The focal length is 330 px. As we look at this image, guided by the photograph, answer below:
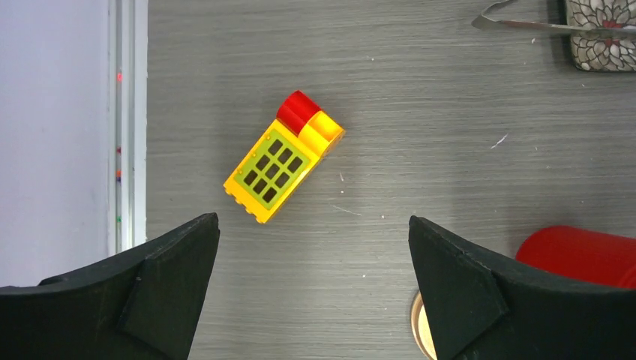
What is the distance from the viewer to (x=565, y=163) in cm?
36.8

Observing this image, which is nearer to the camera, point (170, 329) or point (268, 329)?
point (170, 329)

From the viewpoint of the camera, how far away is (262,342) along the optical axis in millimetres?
390

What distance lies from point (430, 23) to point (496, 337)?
39.1 centimetres

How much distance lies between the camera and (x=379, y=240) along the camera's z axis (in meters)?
0.382

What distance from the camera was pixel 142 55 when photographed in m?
0.409

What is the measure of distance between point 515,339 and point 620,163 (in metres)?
0.424

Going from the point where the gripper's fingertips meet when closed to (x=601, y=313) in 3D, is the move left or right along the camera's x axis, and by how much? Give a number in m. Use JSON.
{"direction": "right", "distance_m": 0.047}

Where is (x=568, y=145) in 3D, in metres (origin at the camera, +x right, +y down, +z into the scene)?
(0.288, -0.043, 0.368)

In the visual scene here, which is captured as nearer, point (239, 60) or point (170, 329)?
point (170, 329)

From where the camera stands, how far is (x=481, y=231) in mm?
374

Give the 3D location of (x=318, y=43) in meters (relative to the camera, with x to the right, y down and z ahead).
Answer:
(0.001, -0.168, 0.392)

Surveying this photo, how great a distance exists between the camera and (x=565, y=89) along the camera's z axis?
370 millimetres

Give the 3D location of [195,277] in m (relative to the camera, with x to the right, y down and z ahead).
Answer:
(-0.046, 0.036, 0.122)

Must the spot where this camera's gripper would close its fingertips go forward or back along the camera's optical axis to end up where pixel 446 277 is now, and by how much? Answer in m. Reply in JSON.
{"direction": "back", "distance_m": 0.044}

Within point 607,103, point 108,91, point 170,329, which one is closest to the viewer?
point 170,329

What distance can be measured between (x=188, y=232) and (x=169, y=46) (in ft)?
1.220

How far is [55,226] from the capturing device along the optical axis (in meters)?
0.395

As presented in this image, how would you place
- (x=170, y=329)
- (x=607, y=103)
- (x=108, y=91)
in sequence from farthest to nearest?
(x=108, y=91) → (x=607, y=103) → (x=170, y=329)

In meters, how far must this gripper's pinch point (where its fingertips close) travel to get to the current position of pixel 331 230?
0.241

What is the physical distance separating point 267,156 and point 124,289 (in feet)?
0.920

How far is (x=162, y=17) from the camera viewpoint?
40.7 centimetres

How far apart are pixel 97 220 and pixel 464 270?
457 millimetres

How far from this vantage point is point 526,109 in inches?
14.66

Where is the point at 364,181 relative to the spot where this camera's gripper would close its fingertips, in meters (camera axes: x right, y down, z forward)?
(0.058, -0.019, 0.235)

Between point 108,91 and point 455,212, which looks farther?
point 108,91

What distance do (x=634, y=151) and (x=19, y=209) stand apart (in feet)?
2.389
